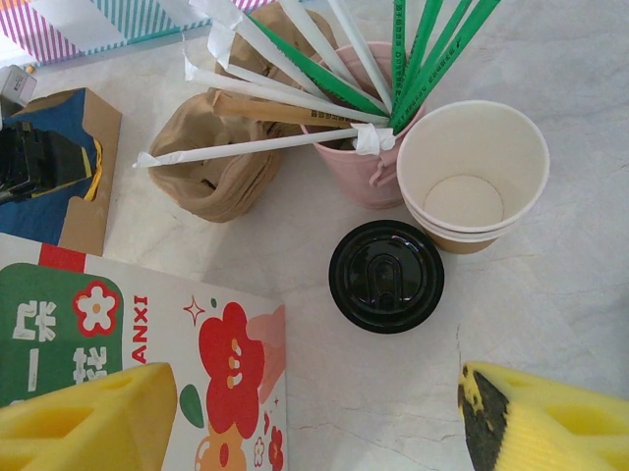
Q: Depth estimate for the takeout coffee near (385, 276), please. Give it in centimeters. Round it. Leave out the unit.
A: 32
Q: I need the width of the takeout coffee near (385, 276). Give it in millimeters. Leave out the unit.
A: 91
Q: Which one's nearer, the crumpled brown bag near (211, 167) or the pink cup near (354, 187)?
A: pink cup
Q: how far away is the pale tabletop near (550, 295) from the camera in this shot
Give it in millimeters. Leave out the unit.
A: 307
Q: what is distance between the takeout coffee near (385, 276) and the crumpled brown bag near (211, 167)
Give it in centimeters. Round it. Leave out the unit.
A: 20
